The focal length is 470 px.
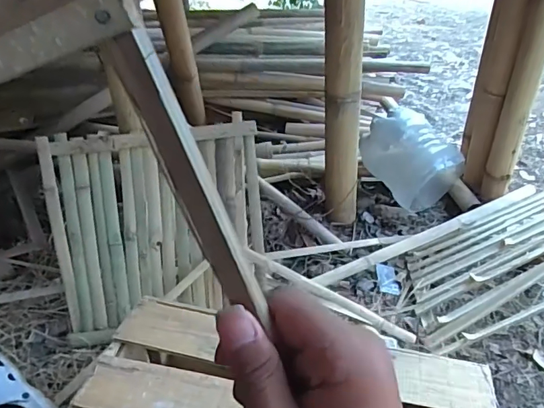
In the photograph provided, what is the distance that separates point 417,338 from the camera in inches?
44.36

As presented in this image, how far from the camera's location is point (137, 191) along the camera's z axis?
1107 millimetres

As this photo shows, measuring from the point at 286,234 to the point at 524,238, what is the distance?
63.6 centimetres

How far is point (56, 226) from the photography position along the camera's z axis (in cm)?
109.0

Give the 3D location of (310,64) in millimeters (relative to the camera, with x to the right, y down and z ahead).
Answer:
(149, -544, 1819)

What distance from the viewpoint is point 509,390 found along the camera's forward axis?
1051 mm

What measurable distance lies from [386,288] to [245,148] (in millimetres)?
558

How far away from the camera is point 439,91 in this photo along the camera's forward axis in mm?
2475

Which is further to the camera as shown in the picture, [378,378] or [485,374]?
[485,374]

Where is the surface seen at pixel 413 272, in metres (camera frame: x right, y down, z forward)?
(0.398, 0.192, 1.315)

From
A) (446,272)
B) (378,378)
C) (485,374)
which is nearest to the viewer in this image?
(378,378)

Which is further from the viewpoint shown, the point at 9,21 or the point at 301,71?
the point at 301,71

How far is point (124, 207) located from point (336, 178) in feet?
2.01

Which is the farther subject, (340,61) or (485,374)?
(340,61)

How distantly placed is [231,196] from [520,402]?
31.15 inches

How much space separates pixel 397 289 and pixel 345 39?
26.63 inches

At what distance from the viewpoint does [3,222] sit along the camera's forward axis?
1437 millimetres

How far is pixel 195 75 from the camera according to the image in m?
1.62

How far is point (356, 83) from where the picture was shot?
1.25 meters

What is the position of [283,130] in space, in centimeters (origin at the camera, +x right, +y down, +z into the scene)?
(4.7, -30.1, 190.6)

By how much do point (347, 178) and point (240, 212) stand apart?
40.2cm

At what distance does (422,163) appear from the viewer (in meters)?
1.44

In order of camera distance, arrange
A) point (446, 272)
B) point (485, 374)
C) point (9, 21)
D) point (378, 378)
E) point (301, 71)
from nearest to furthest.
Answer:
point (9, 21)
point (378, 378)
point (485, 374)
point (446, 272)
point (301, 71)
